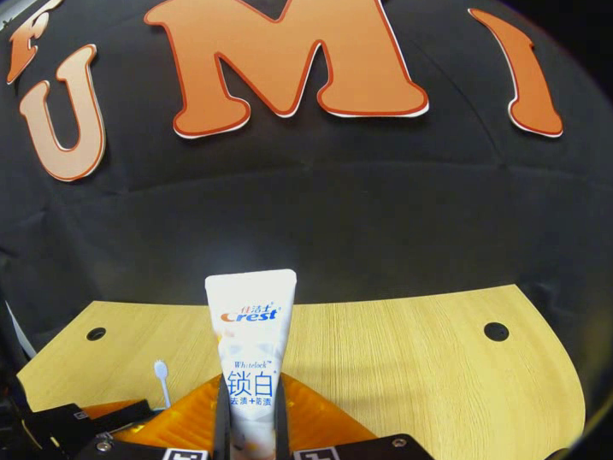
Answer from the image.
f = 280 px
Question: Is the white toothpaste nearer the camera than the surface at (404, 93) is? Yes or no?
Answer: Yes.

